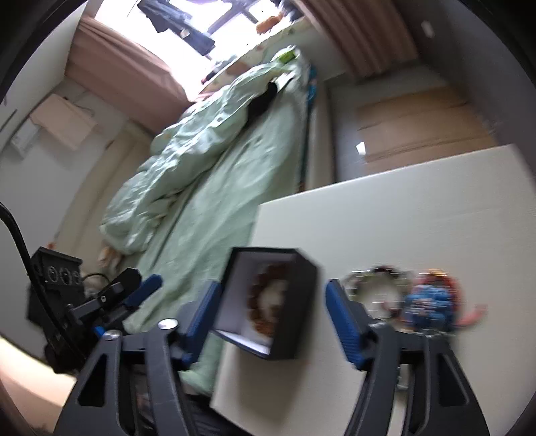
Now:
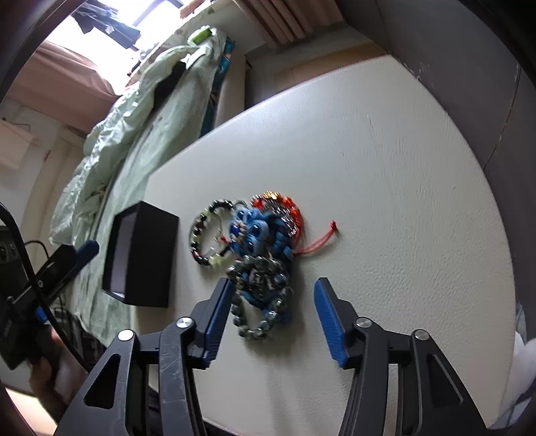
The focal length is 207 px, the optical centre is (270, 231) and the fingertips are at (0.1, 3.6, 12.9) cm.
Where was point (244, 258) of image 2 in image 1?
[424, 330]
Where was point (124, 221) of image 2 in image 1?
[244, 256]
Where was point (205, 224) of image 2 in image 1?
[363, 284]
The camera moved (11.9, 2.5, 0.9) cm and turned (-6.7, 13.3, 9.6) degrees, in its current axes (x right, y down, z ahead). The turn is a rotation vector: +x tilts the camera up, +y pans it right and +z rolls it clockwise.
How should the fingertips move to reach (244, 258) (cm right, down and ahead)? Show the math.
Same point in image 1: (424, 330)
Lens distortion: too large to triangulate
Depth ≈ 13.3 cm
Right of the camera = (x - centre x) * depth / focal length = (244 - 270) * 13.3 / 207 = -1.7 cm
Down from the camera = (y - centre y) * depth / focal length = (258 - 231) * 13.3 / 207 = 1.7 cm
Offset = (right, down, depth) - fingertips = (-1.7, 1.7, 13.3) - (0.1, 3.6, 12.9) = (-1.8, -1.9, 0.4) cm
Is that point where the fingertips would close? maybe
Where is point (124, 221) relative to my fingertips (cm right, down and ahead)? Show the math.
Same point in image 1: (244, 256)
Lens distortion: too large to triangulate
Depth ≈ 24.9 cm
Right of the camera ≈ -21.5 cm
Down from the camera ≈ -1.5 cm
Offset = (right, down, depth) - fingertips = (-21.5, -1.5, 24.9) - (0.1, 3.6, 12.9) = (-21.6, -5.1, 12.0) cm
Is that point where the fingertips would close? no
